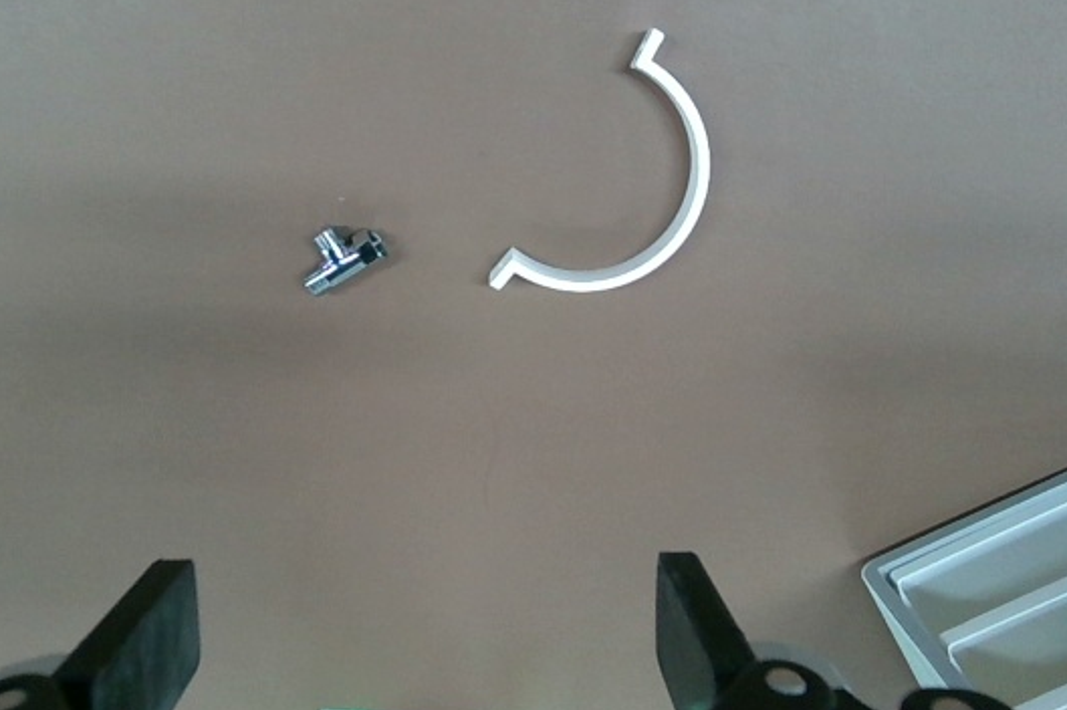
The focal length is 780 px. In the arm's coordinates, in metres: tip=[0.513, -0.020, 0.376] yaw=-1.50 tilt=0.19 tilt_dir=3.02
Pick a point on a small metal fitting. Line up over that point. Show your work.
Small metal fitting: pixel (345, 255)
Going straight down, the gripper lands at: (483, 220)
Error right in the picture ≈ -0.092 m
Error up in the picture ≈ -0.019 m
Picture right, in the arm's axes = (cos(yaw), sin(yaw)) = (cos(-1.50), sin(-1.50)) = (0.071, -0.997)
Picture up, in the arm's axes = (-sin(yaw), cos(yaw)) = (0.997, 0.071)
Move = error right · picture right + error up · picture up = -0.092 · (0.071, -0.997) + (-0.019) · (0.997, 0.071) = (-0.025, 0.090) m
New position = tip + move = (0.513, -0.020) + (-0.025, 0.090) = (0.488, 0.070) m
Length of the move = √((-0.025)² + 0.090²) = 0.093 m
Lined up before moving (within 0.02 m)? 0.093 ≥ 0.02, so no
